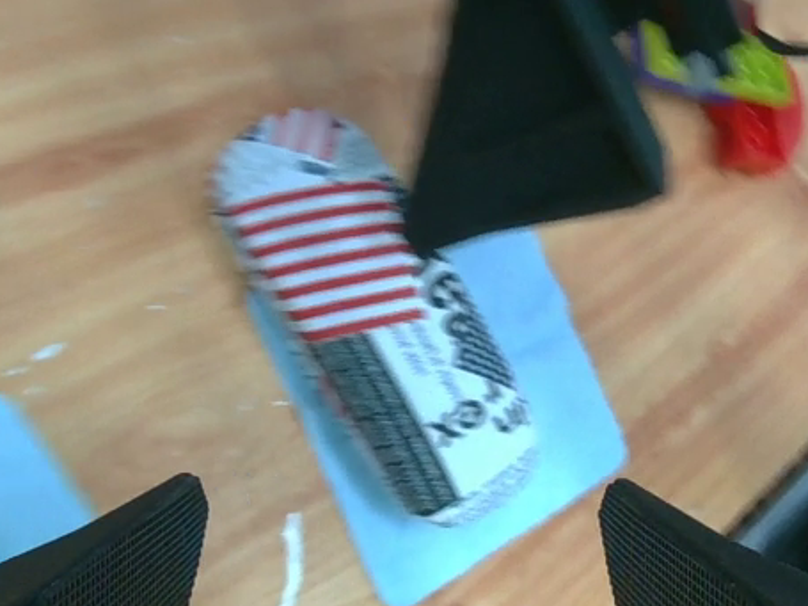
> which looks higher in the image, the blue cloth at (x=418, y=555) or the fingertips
the fingertips
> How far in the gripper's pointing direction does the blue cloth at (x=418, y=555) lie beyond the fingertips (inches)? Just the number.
2.4
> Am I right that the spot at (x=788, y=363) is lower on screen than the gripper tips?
no
